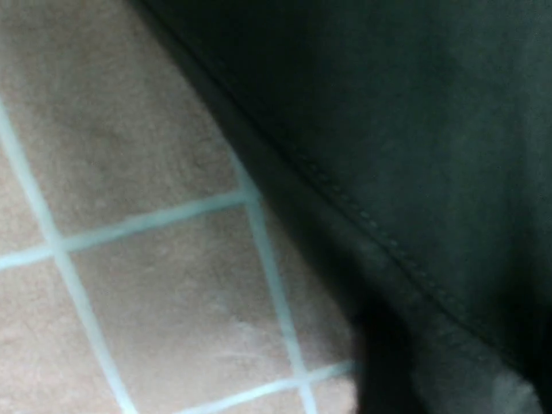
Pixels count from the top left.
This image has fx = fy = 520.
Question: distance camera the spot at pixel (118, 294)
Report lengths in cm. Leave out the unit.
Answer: 10.7

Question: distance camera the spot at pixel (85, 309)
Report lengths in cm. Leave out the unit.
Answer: 10.7

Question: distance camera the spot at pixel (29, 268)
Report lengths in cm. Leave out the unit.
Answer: 10.2

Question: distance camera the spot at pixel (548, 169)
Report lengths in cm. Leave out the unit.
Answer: 10.8

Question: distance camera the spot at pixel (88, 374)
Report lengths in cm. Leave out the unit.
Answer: 11.2

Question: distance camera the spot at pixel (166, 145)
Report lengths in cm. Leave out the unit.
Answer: 9.8

